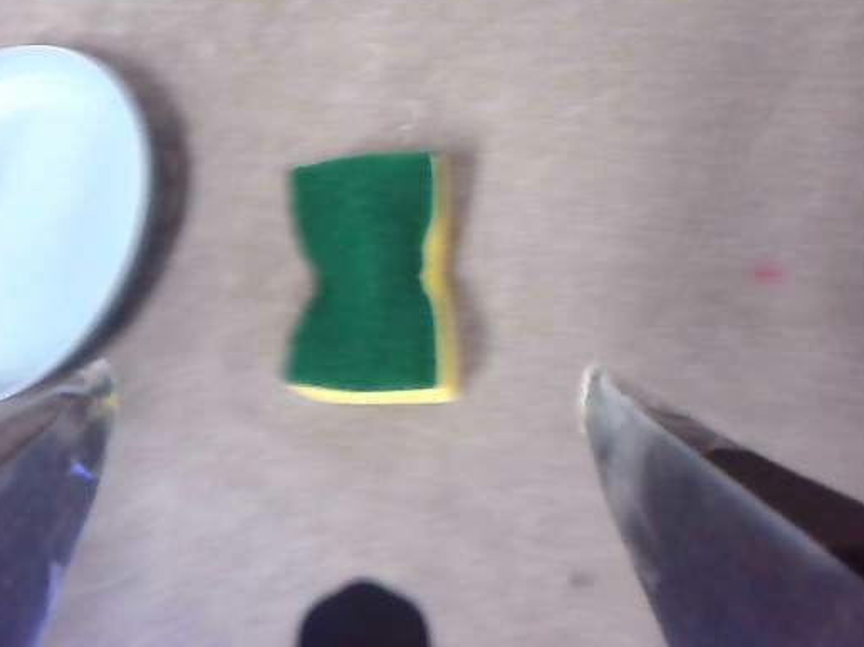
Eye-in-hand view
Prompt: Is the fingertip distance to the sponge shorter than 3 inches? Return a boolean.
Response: False

